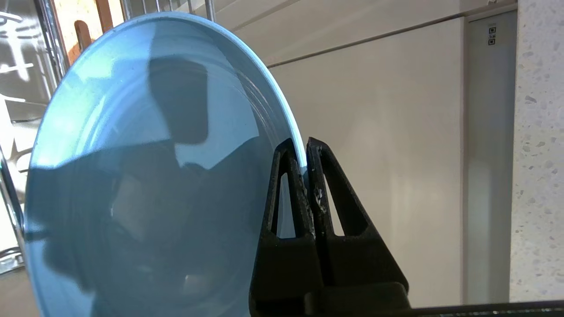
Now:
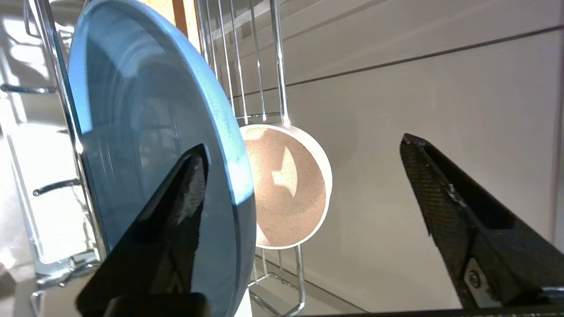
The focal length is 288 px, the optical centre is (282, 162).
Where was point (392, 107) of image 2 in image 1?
[333, 96]
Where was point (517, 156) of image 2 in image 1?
[438, 138]
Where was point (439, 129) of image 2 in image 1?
[373, 115]
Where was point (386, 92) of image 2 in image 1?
[327, 81]
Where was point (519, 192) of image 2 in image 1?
[441, 171]
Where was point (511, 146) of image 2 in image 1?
[433, 129]
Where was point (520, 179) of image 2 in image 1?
[441, 160]
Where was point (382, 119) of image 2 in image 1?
[325, 107]
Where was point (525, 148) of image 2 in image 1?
[444, 130]
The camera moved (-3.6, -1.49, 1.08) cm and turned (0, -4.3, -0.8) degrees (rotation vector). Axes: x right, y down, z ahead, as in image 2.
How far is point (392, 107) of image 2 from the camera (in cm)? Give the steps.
Same point in image 1: (333, 96)
Lens distortion: small
With the camera's turn undone = (333, 96) rotated by (0, 4.3, 0.8) degrees = (357, 96)
Parallax in x = 357 - 392 = -35 px
Pixels from centre = 357 - 282 = 75 px
Depth = (focal length · move right - pixels from centre · move ahead) / parallax = (288 · (-3.6) - 75 · 1.08) / (-35) = (-1036.8 - 81) / (-35) = -1117.8 / (-35) = 31.9 cm
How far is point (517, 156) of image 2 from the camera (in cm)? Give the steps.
Same point in image 1: (438, 138)
Lens distortion: small
With the camera's turn undone = (438, 138) rotated by (0, 4.3, 0.8) degrees = (468, 139)
Parallax in x = 468 - 517 = -49 px
Pixels from centre = 468 - 282 = 186 px
Depth = (focal length · move right - pixels from centre · move ahead) / parallax = (288 · (-3.6) - 186 · 1.08) / (-49) = (-1036.8 - 200.88) / (-49) = -1237.68 / (-49) = 25.3 cm
